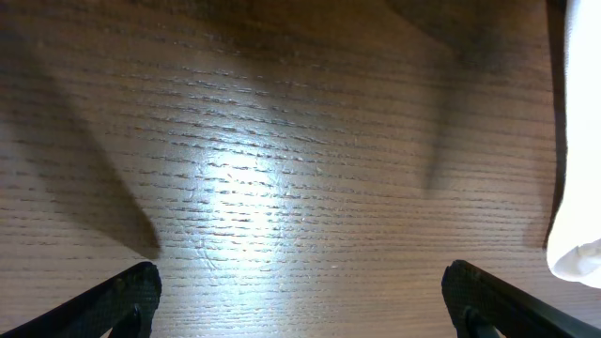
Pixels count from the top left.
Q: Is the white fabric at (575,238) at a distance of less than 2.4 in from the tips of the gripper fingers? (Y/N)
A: N
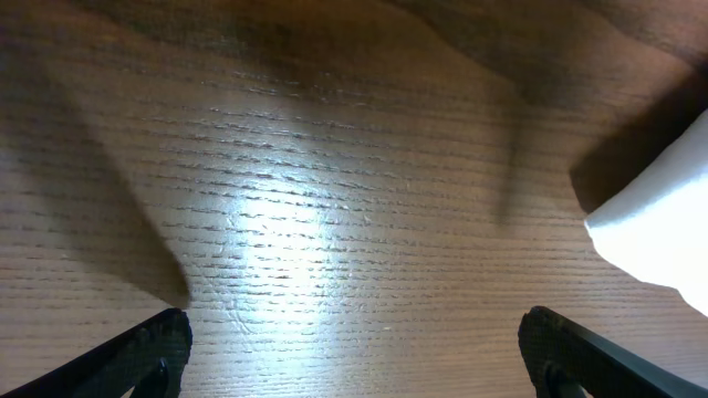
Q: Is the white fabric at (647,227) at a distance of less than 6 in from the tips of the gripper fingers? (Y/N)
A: Y
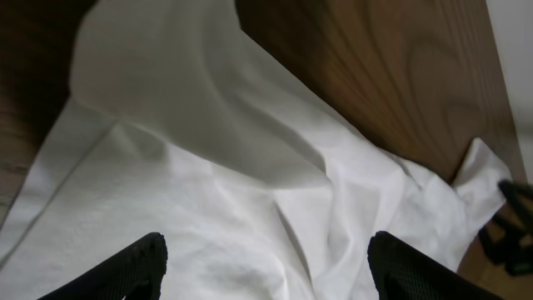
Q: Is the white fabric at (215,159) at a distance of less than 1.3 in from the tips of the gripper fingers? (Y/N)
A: N
